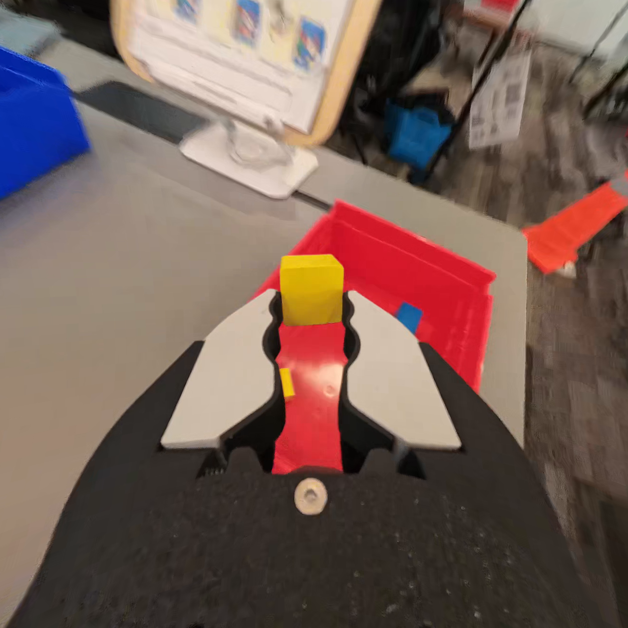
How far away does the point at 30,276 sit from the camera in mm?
328

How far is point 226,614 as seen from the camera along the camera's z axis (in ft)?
0.12

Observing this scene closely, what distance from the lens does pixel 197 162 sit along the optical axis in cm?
48.1

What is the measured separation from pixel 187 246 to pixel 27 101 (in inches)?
10.69

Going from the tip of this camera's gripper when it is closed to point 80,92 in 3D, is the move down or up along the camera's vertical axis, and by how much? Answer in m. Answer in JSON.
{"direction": "up", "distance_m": 0.439}

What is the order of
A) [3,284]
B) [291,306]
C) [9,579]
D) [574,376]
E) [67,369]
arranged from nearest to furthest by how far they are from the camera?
[291,306], [9,579], [67,369], [3,284], [574,376]

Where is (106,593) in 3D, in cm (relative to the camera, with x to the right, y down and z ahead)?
(-3.0, 4.1, 3.8)

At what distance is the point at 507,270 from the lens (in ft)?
1.53

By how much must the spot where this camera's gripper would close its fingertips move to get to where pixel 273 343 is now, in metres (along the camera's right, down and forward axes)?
(-0.014, 0.021, -0.045)

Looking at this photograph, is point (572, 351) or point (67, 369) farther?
point (572, 351)

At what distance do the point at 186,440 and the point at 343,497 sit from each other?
0.04 meters

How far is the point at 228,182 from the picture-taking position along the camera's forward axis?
0.47 meters

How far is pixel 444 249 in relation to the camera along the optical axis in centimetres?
31.7

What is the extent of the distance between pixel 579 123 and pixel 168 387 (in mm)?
4356

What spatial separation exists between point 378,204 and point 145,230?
0.40 metres

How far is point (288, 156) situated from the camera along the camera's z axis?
1.679 ft

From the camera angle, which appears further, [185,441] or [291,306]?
[291,306]

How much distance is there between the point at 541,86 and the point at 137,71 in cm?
467.5

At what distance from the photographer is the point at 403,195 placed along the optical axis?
20.94 inches

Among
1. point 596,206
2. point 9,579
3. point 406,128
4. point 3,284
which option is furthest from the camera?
point 406,128

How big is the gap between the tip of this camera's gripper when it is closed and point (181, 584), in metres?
0.12

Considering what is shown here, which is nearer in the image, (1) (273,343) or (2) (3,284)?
(1) (273,343)

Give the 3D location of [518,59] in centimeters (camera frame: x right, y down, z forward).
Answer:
(116.8, -145.4, 150.7)

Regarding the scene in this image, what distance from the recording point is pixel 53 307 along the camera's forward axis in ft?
1.03

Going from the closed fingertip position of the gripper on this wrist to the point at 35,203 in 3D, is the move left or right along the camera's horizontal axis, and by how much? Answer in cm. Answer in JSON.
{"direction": "left", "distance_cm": 40.3}

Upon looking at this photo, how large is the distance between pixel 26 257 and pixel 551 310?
1918 mm

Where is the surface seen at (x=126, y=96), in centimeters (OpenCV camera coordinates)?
(-39.3, -45.5, 55.2)
